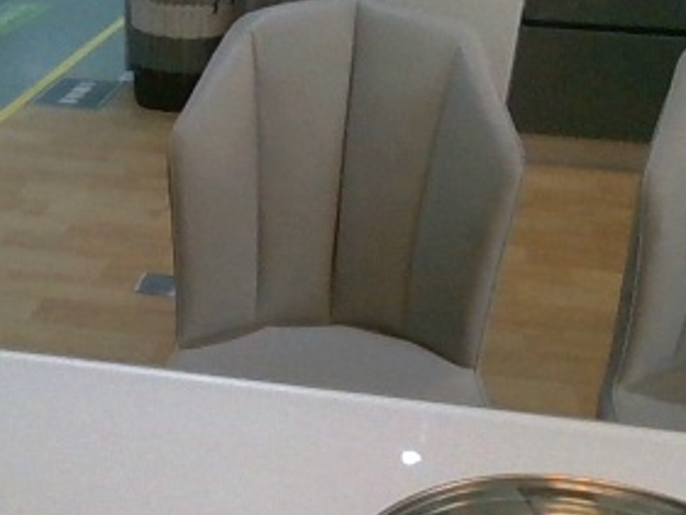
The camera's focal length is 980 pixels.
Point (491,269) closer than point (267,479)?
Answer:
no
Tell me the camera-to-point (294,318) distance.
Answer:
1.51 m
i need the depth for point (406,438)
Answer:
0.75 m
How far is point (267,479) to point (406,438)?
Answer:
0.12 m
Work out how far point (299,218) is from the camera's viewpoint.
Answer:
1.46 m
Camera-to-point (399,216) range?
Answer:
1.44 m
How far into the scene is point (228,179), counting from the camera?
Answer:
1.38 m
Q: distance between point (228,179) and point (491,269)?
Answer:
0.39 m
